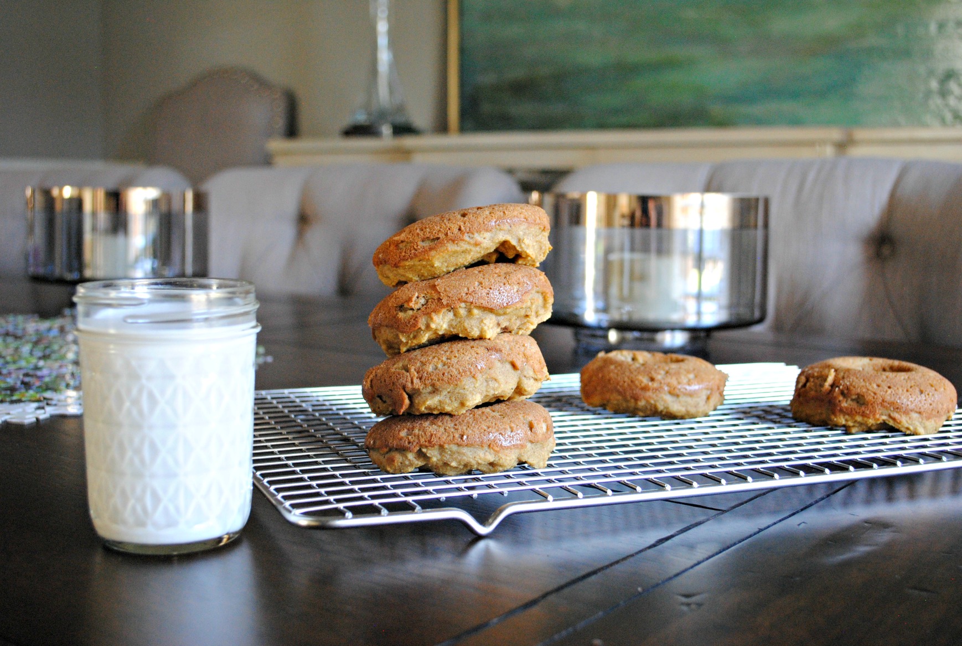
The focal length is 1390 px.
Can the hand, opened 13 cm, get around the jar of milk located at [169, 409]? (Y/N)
Y
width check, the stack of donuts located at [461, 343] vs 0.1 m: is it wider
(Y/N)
N
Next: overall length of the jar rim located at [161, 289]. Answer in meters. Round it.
0.07 m
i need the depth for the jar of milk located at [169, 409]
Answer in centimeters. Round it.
51 cm
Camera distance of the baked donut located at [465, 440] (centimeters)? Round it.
58 cm
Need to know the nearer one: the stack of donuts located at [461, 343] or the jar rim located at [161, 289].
the jar rim
